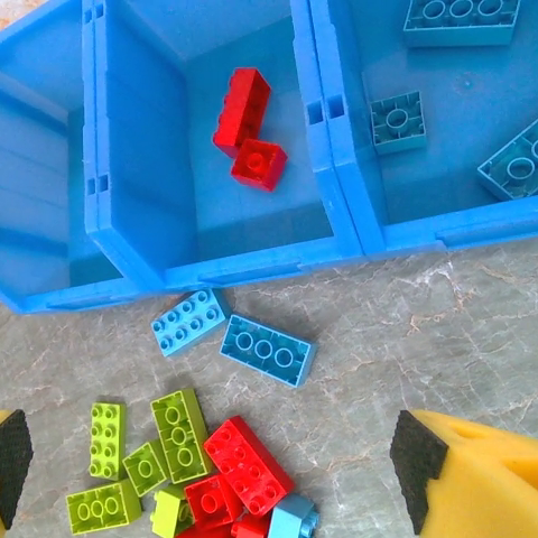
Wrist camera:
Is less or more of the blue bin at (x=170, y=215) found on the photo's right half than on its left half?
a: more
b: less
b
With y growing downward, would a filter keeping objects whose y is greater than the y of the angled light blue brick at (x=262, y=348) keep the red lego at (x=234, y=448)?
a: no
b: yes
b
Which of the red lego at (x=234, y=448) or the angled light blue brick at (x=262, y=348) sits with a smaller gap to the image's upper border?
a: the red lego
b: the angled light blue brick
b
